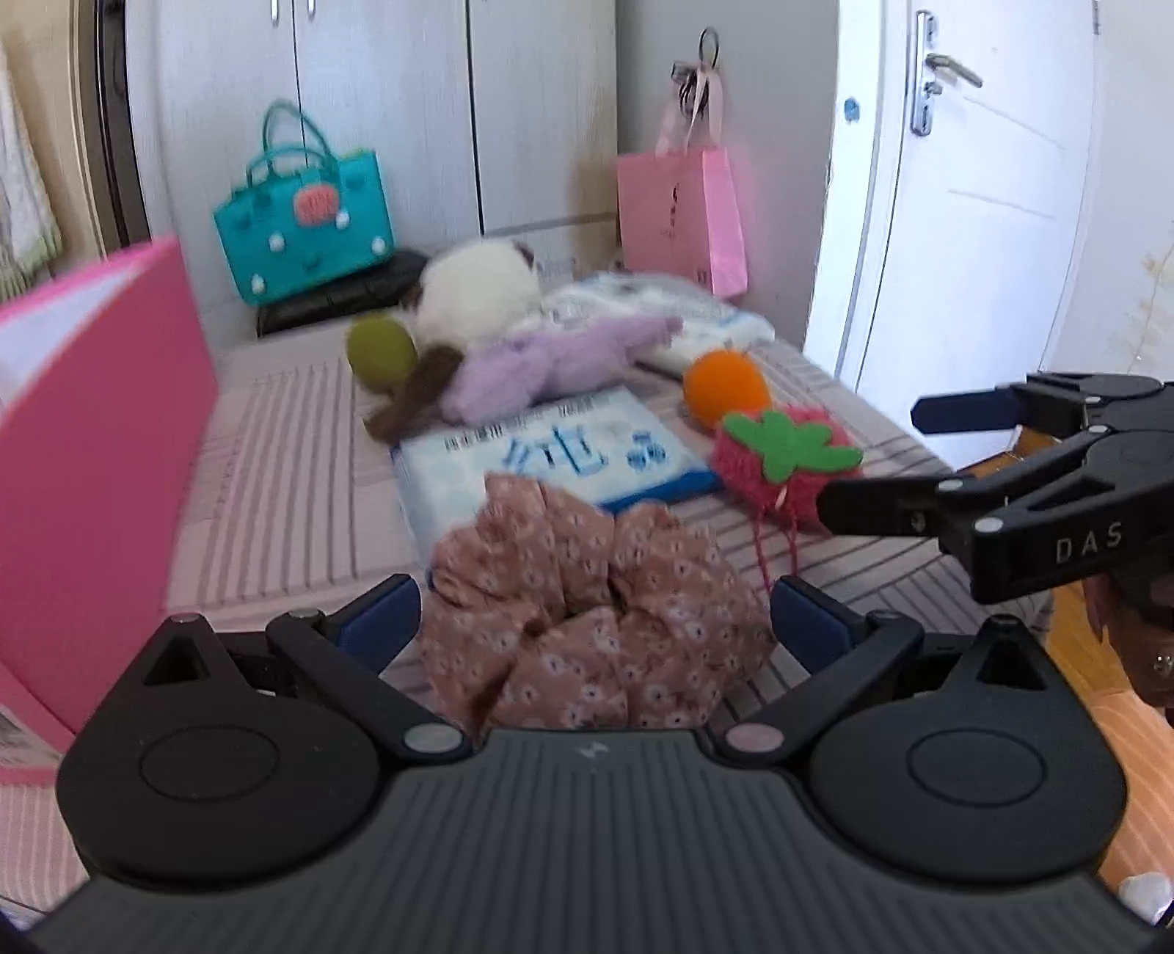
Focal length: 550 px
Dragging the green ball to the right in the image: toward the centre or away from the centre?
=> toward the centre
In the picture, is moving to the green ball from the centre a move towards or away from the right edge?
=> away from
